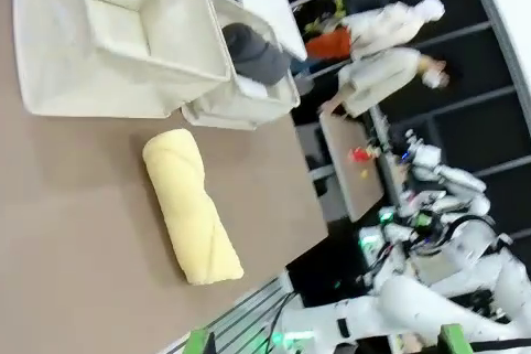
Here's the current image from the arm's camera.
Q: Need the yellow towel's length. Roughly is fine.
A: 210 mm
